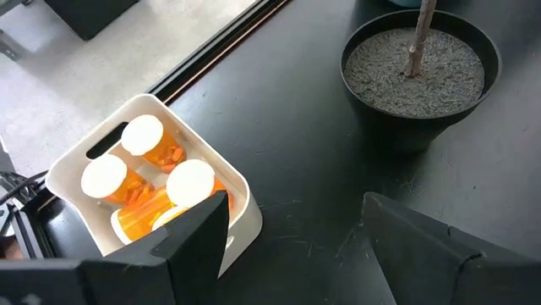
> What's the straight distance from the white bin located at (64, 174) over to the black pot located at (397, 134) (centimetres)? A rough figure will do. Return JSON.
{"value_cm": 34}
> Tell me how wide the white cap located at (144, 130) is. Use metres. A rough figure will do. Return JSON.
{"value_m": 0.05}
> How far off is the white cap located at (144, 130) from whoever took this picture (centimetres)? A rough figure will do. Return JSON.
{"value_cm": 30}
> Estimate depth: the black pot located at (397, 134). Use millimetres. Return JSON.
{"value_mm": 240}
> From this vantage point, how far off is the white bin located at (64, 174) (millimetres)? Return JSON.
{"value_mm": 296}
